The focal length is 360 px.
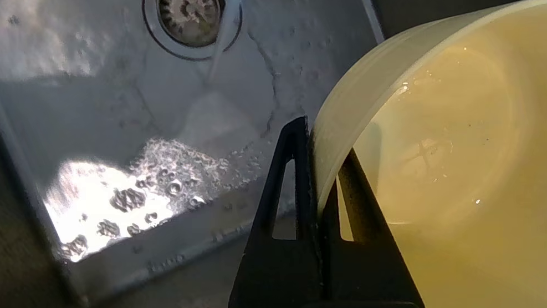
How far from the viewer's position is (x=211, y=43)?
1.390 ft

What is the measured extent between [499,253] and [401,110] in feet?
0.24

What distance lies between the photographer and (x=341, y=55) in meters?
0.47

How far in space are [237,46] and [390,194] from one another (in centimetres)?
31.9

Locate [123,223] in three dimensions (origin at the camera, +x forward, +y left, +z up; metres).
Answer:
(0.392, 0.163, -0.076)

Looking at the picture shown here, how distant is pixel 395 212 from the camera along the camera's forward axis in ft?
0.56

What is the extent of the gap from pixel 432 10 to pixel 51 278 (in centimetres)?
48.1

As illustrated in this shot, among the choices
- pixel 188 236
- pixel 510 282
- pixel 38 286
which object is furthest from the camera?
pixel 188 236

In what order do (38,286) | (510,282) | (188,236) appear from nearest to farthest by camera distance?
(510,282)
(38,286)
(188,236)

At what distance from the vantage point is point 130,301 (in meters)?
0.37

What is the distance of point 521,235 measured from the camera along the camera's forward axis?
5.82 inches

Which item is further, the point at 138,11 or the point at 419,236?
the point at 138,11

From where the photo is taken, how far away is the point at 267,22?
0.44m

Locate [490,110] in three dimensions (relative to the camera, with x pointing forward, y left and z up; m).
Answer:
(0.153, -0.093, 0.019)

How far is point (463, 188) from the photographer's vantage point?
0.17 m

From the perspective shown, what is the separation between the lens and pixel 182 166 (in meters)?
0.42

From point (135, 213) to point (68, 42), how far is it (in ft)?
0.64

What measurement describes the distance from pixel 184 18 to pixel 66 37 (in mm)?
127

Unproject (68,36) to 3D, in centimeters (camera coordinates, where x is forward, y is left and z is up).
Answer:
(37.7, 21.7, 12.5)

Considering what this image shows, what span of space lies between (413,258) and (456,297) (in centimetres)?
2.3

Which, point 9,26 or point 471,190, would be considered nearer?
point 471,190

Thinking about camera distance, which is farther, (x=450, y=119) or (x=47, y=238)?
(x=47, y=238)

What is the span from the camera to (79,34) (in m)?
0.38
